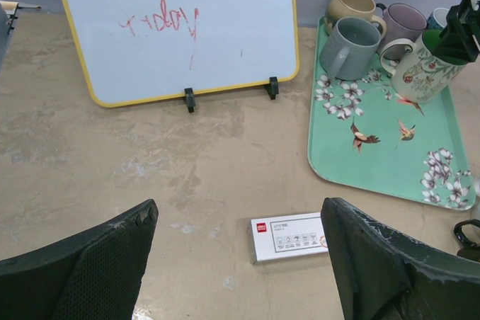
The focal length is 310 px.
the mug near column 347, row 53 grip opening: 3 inches.
the mug near column 347, row 53 / the green flowered tray near column 387, row 150 distance: 8 inches.
depth at the green flowered tray: 22 inches.
longest extent of the mug near column 347, row 53: 5 inches.
